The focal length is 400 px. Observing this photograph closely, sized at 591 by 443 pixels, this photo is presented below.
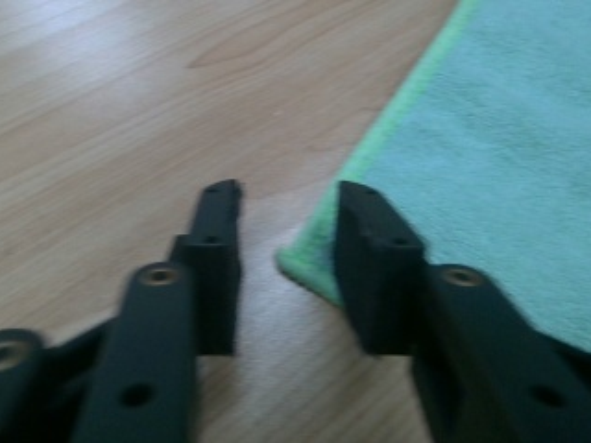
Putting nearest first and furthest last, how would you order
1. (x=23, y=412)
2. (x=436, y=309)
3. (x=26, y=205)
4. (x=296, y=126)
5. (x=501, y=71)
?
(x=23, y=412) → (x=436, y=309) → (x=26, y=205) → (x=296, y=126) → (x=501, y=71)

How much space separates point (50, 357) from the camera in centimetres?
5.8

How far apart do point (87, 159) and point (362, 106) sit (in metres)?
0.093

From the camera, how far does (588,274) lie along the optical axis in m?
0.119

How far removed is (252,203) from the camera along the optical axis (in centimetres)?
11.8

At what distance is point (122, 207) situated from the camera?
0.370ft

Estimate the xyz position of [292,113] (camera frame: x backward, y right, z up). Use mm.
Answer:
(-137, -1, 37)

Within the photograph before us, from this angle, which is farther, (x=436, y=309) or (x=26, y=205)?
(x=26, y=205)

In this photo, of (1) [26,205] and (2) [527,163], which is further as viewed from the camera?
(2) [527,163]

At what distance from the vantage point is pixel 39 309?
97 mm

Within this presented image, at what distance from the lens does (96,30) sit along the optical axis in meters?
0.147

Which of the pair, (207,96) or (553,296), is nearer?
(553,296)

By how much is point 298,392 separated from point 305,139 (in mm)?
77

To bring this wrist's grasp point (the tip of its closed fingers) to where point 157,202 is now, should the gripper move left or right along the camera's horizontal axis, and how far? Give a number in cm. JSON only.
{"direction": "left", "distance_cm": 3.6}

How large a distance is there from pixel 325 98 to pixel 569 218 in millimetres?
85

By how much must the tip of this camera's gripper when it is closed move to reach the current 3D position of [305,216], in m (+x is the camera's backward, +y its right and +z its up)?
(-0.010, 0.007, -0.003)

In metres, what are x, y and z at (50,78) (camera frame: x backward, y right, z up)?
(-0.133, -0.086, 0.050)

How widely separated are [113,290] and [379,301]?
68 mm

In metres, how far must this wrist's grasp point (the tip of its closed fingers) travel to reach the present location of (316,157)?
0.028

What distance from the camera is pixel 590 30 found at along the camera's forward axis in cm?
17.2

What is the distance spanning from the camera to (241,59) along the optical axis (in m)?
0.147

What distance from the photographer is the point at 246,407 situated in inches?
3.63

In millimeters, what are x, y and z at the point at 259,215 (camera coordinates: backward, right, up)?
(-117, -11, 2)

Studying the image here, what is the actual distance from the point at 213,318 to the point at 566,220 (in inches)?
4.37

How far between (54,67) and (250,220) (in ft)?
0.307

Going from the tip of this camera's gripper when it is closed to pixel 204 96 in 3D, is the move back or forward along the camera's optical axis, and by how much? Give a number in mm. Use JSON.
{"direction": "forward", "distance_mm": 29}

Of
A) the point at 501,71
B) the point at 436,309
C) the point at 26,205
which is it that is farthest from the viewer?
the point at 501,71
